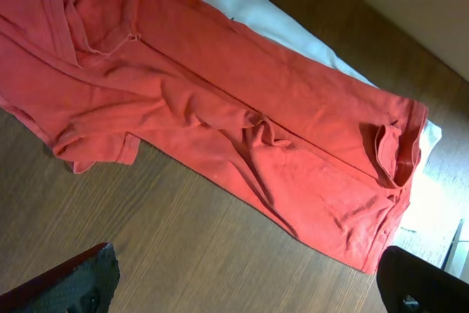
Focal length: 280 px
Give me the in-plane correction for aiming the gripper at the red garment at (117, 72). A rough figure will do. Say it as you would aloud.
left thirteen centimetres / up three centimetres
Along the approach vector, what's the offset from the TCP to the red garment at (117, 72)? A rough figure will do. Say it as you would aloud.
twenty-one centimetres
